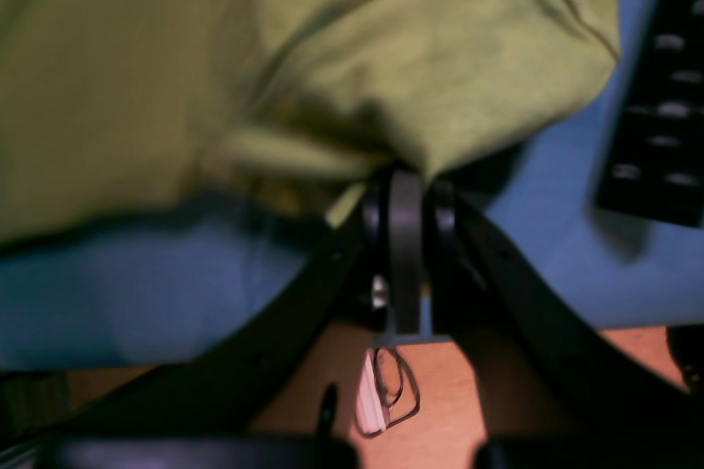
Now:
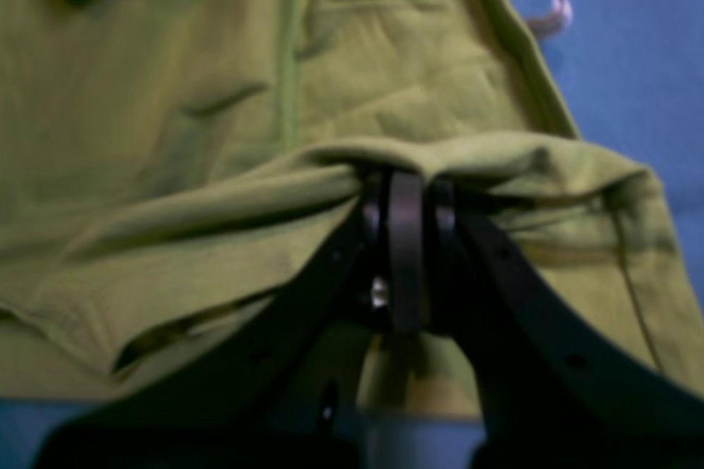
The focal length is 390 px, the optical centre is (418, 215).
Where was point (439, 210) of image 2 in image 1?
on the gripper
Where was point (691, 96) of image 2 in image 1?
out of view
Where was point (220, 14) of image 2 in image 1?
out of view
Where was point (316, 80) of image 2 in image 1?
out of view
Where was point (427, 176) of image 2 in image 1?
moved
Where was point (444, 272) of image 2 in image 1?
on the gripper
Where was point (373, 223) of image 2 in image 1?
on the gripper
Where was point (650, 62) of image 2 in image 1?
out of view
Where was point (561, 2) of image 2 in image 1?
out of view
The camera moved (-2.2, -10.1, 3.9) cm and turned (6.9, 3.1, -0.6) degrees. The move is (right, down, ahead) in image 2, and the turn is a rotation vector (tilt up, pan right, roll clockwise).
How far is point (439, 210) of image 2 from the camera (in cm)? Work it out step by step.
In image 1: it moves with the camera, so can't triangulate
Depth ≈ 9.4 cm
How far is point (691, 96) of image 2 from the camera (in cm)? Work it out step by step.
In image 1: out of view, so can't triangulate
Depth ≈ 12.7 cm
